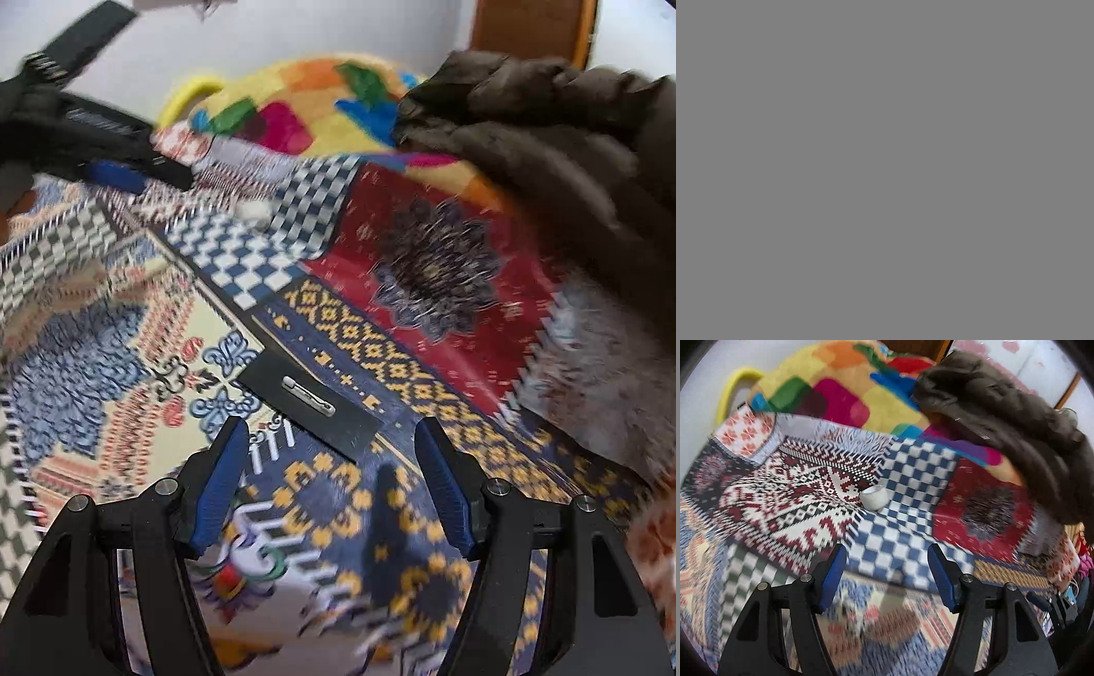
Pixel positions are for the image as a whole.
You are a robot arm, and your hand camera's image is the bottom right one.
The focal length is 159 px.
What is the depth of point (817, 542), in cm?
15.1
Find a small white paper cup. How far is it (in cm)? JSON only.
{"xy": [874, 499], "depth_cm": 20.2}
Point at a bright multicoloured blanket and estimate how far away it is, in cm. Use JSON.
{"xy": [840, 394], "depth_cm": 23.0}
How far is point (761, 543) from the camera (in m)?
0.13
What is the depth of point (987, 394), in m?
0.19
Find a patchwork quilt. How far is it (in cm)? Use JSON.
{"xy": [905, 521], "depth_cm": 21.6}
